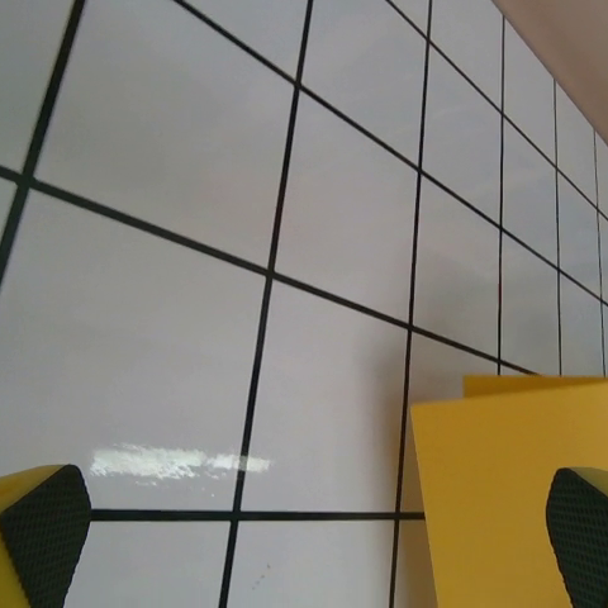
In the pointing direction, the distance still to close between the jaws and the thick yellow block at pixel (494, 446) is 10.6 cm.
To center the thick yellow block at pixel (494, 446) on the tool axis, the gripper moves 8.2 cm to the right and 8.5 cm down.
